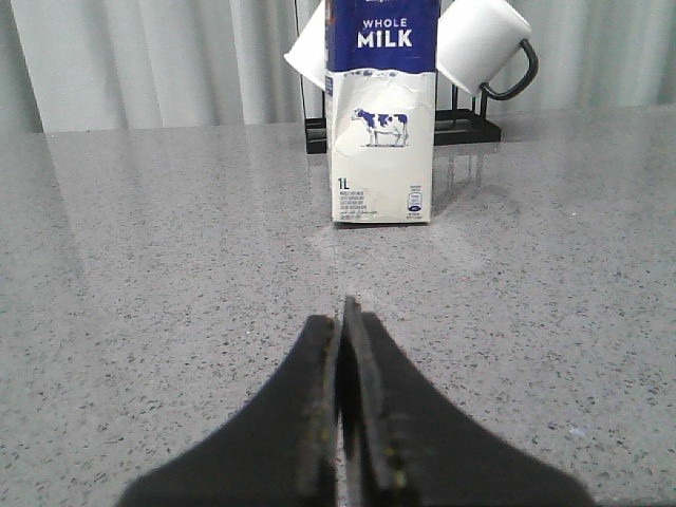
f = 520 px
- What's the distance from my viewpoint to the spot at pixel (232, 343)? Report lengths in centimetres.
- Roughly 26.6 centimetres from the viewpoint.
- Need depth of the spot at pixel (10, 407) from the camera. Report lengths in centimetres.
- 23.1 centimetres.
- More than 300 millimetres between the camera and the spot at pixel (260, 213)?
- yes
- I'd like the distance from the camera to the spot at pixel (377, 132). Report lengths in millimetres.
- Close to 357 millimetres.
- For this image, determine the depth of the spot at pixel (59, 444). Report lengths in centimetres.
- It's about 20.9 centimetres away.
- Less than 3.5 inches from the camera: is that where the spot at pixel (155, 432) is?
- no
